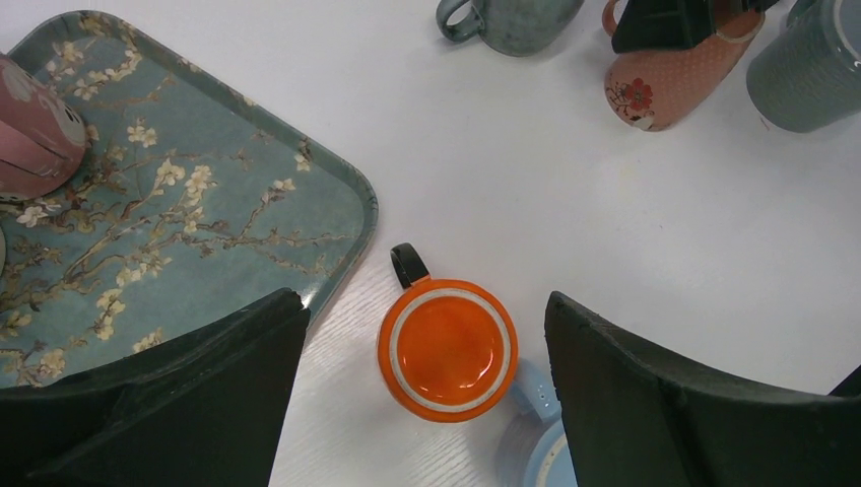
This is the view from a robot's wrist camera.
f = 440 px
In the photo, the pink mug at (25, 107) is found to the left of the gripper.
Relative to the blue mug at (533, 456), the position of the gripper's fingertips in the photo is higher.
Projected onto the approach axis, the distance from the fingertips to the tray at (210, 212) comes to 14.5 cm.
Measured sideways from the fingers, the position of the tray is 16.7 cm left.
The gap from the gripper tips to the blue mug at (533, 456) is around 14.9 cm.
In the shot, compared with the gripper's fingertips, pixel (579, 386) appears lower.
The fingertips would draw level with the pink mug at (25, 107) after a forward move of 15.2 cm.
